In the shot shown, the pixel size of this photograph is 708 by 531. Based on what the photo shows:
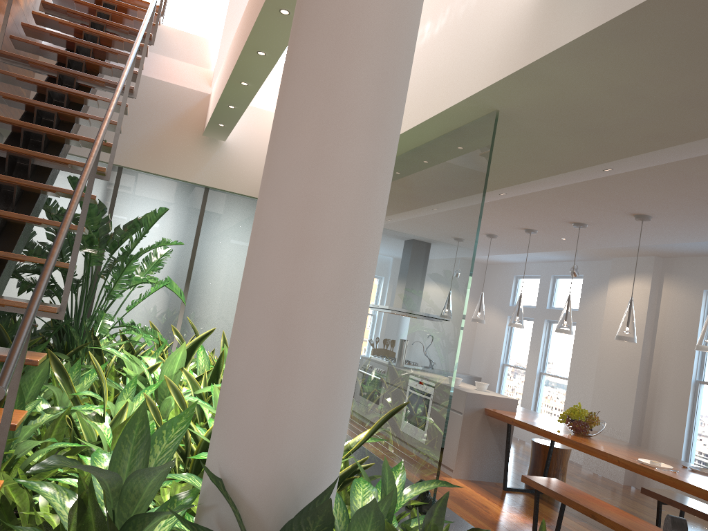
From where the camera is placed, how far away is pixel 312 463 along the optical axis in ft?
4.56

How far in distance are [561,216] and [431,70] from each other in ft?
9.68

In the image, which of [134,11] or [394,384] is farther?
[134,11]

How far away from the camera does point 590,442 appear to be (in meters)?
4.90

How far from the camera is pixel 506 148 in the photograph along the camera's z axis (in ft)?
9.67

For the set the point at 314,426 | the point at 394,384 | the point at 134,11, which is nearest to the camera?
the point at 314,426

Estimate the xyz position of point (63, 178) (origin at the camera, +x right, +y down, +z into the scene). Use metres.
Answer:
(-2.46, -0.74, 5.20)

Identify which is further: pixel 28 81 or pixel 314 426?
pixel 28 81

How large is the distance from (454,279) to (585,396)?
640 centimetres

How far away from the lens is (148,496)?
1.45 m

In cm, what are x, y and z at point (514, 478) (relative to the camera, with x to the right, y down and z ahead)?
(167, 222, 640)

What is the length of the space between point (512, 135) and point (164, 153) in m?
3.58

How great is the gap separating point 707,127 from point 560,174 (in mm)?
975

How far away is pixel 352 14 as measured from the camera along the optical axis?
145 cm

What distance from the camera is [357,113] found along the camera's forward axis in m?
1.44

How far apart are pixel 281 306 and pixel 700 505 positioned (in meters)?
4.78

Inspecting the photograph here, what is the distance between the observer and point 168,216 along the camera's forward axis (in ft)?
18.0

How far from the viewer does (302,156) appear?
1428mm

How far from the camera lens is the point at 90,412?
97.3 inches

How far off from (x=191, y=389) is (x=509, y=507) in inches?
127

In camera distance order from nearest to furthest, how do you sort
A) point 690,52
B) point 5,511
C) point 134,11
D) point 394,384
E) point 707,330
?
point 690,52, point 5,511, point 394,384, point 707,330, point 134,11

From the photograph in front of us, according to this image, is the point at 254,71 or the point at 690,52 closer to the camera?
the point at 690,52

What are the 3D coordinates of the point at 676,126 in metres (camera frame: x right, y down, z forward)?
(1.22, -0.53, 2.32)
